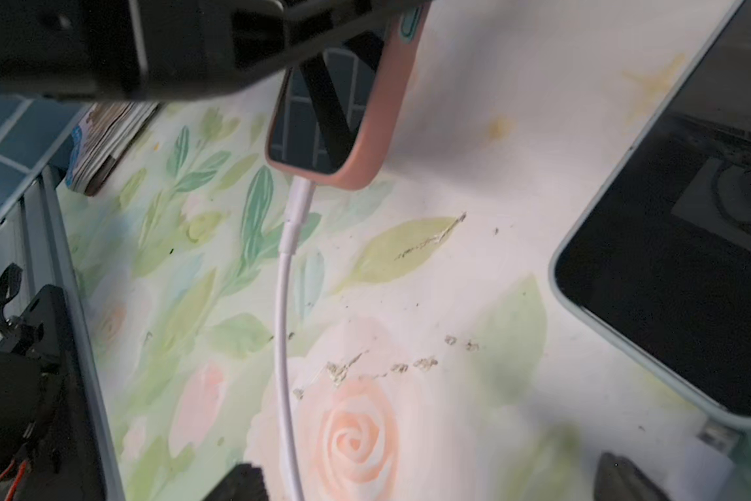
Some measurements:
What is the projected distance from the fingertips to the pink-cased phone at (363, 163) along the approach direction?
Around 8 cm forward.
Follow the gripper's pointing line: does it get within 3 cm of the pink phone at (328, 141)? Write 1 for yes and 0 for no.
0
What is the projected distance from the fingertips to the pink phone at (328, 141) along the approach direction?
9 cm forward.
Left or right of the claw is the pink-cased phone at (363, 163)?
Left, as far as I can tell.
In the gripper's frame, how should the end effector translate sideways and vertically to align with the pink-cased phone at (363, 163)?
Move 2 cm left and 4 cm up.
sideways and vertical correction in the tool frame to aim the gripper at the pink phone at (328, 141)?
The gripper should go 3 cm left and 4 cm up.
